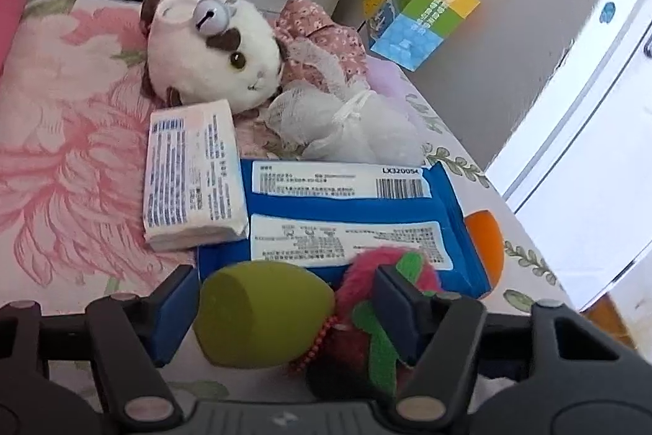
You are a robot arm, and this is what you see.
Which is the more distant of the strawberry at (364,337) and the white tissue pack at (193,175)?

white tissue pack

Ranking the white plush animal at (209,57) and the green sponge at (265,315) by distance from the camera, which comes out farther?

white plush animal

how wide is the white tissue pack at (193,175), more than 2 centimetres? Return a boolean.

true

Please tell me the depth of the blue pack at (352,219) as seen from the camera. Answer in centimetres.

21.3

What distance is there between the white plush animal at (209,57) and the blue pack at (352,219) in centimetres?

10.8

